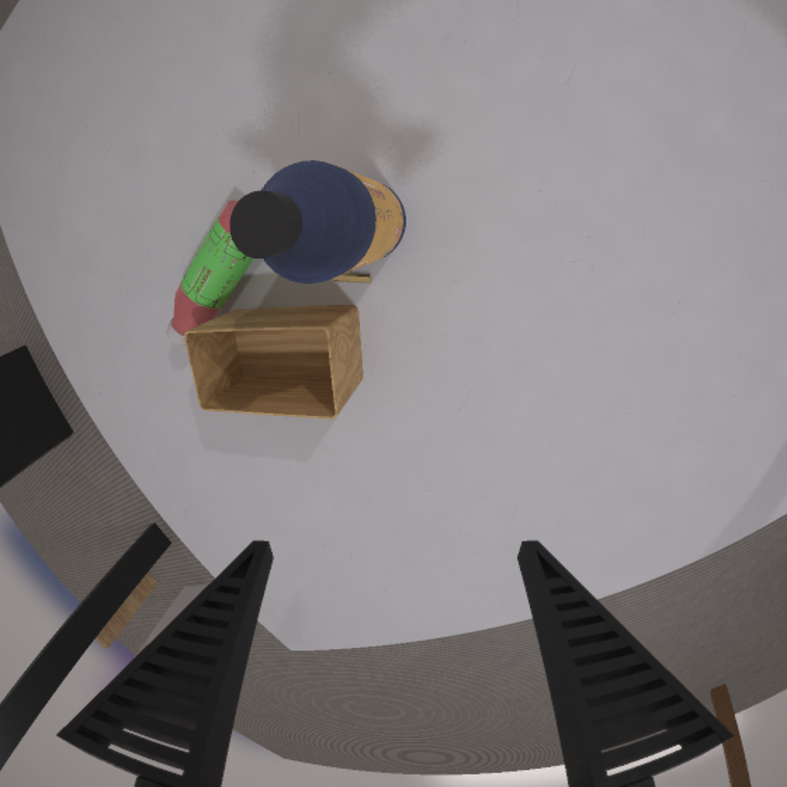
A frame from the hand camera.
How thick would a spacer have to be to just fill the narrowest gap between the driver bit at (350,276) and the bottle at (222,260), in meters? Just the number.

0.06

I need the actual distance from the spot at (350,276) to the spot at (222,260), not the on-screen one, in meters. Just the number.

0.11

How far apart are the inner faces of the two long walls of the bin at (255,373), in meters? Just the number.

0.07

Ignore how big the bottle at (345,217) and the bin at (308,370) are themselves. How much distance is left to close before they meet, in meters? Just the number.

0.04

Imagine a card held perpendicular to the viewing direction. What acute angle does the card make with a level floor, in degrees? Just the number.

27

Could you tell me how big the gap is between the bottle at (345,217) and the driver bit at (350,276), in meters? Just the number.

0.01

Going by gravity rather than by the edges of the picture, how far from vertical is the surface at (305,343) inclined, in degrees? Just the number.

90

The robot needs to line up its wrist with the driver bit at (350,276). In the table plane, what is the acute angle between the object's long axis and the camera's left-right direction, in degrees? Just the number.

3

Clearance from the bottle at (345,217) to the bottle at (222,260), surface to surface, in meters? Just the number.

0.04

